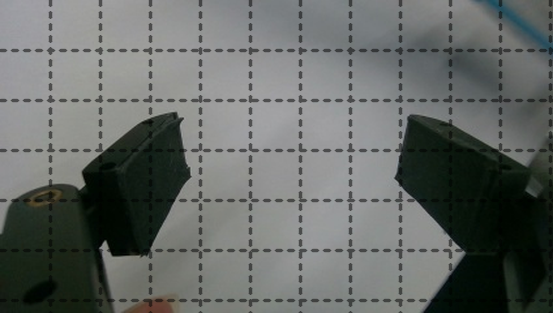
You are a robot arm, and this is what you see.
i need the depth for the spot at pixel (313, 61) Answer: The camera is 8.1 inches from the spot at pixel (313, 61).
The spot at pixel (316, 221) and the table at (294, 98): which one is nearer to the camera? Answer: The spot at pixel (316, 221) is closer to the camera.
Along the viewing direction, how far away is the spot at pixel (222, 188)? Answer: Approximately 5.9 inches.
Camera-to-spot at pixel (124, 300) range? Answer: It's about 4.6 inches away.
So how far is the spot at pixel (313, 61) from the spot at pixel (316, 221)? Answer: Close to 4.6 inches.
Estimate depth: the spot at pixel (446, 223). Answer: It's roughly 3.1 inches from the lens.
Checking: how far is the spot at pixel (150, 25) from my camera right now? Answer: That's 7.1 inches.
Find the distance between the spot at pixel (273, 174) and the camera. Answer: Roughly 6.3 inches.
